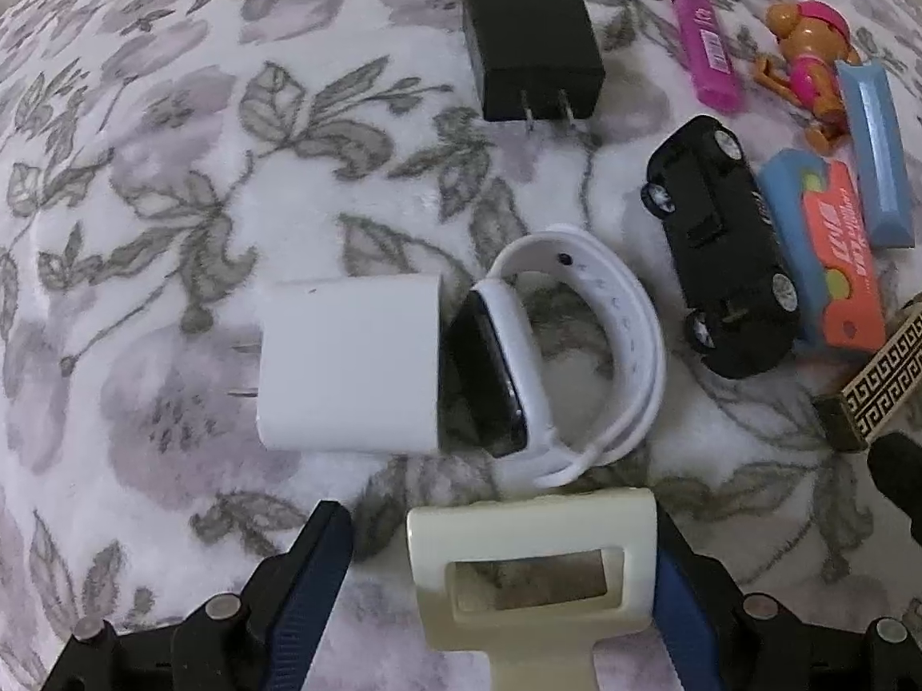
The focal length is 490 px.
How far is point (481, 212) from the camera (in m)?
0.14
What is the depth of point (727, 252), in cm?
11.6
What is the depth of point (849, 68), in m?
0.10
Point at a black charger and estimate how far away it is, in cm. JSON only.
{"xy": [530, 38], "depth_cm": 12.4}
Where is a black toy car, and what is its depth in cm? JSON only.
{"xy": [708, 204], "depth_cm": 11.6}
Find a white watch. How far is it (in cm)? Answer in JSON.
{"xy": [490, 344], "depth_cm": 10.1}
